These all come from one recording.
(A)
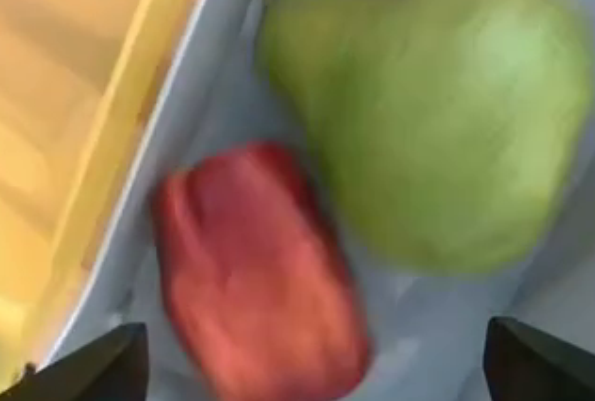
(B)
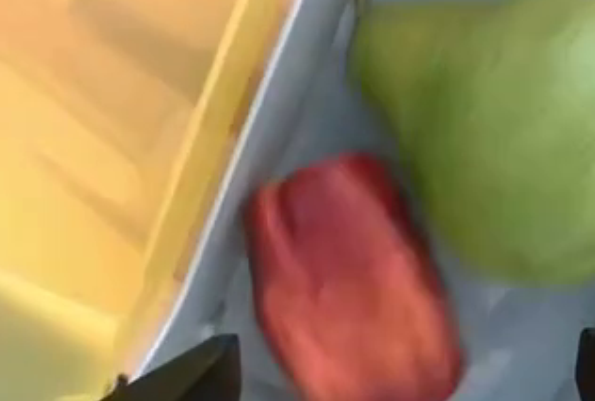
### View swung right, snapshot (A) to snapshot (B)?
No

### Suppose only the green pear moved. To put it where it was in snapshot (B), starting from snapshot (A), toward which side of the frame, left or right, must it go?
Right

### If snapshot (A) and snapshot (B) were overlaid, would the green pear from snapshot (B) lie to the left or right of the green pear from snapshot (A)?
Right

